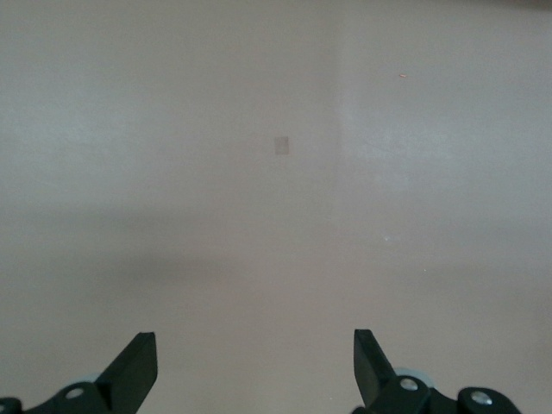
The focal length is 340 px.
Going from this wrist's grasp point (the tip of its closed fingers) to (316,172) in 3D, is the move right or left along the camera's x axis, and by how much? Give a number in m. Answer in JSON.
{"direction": "right", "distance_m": 0.074}

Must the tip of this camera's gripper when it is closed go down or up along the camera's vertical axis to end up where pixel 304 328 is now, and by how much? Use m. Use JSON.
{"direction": "down", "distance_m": 0.150}

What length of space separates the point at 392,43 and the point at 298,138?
0.218 m

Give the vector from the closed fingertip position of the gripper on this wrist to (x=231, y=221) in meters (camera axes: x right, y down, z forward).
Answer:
(-0.070, -0.044, 0.410)

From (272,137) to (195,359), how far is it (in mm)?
419

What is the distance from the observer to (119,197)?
1.843 feet

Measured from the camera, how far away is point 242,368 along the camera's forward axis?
0.611m

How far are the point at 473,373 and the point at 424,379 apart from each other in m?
0.093

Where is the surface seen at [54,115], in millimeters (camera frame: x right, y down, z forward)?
(-365, -156, 540)

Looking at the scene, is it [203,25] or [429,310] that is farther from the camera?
[429,310]

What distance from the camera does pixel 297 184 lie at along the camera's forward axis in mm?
570

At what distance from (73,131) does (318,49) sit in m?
0.423

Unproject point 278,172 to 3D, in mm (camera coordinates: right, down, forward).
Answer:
(-1, -64, 566)

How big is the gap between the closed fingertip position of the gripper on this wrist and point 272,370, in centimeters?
50.6

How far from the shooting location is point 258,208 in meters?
0.573

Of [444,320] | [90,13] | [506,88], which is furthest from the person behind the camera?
[444,320]

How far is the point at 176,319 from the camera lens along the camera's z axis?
1.946ft

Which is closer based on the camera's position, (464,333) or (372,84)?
(372,84)

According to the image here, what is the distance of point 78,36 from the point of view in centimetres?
52.6

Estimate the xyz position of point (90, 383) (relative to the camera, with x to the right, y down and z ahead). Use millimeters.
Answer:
(-61, 56, 107)

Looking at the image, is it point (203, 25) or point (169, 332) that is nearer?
point (203, 25)

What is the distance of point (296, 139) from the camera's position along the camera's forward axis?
0.559 meters

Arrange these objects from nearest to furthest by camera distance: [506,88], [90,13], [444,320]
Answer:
[90,13], [506,88], [444,320]

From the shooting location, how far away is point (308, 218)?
57.8cm

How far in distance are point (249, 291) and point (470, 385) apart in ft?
1.506

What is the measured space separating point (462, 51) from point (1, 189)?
801 millimetres

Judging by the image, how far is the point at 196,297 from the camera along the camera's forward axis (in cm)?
58.9
